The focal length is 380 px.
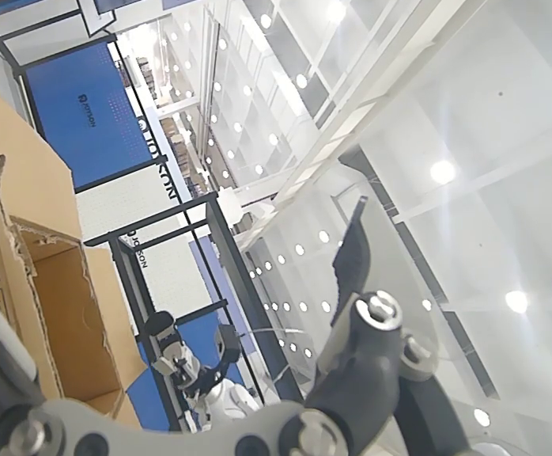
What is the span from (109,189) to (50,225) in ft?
10.38

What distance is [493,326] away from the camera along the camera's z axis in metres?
5.50

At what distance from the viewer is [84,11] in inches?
104.59

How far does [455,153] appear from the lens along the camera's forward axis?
5.31 metres

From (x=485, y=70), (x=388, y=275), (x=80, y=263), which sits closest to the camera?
(x=388, y=275)

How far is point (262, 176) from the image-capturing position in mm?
6408

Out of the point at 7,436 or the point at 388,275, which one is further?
the point at 388,275

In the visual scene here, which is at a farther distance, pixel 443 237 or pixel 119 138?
pixel 443 237

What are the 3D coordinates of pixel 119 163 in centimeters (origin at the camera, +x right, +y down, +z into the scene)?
(-143.9, -59.2, 332.0)

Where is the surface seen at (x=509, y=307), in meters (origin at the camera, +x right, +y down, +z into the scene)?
(2.749, 0.930, 5.351)

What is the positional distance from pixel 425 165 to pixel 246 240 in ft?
9.34

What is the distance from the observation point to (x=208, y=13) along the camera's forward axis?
15.843 feet

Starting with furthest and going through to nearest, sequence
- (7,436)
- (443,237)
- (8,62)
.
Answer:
(443,237)
(8,62)
(7,436)

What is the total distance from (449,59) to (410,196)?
1835 mm

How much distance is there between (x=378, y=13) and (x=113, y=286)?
509.6 centimetres

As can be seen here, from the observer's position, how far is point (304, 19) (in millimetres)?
4976

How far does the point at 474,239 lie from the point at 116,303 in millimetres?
5483

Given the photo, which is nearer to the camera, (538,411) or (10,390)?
(10,390)

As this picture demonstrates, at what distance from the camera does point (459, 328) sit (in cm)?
570.8

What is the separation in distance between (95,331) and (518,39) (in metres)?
5.57

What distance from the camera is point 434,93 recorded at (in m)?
5.34

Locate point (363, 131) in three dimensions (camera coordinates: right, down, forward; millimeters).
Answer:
(1290, -1443, 6025)

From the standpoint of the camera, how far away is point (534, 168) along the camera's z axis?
15.962ft
